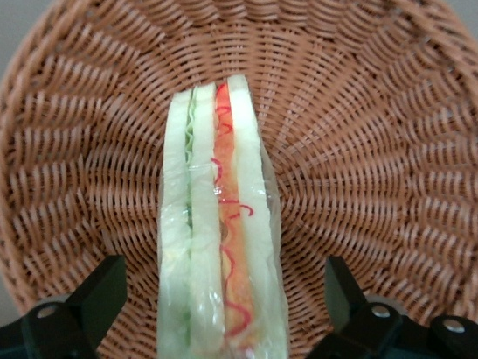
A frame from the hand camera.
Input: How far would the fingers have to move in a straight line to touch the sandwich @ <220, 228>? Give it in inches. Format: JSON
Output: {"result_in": 1.2}
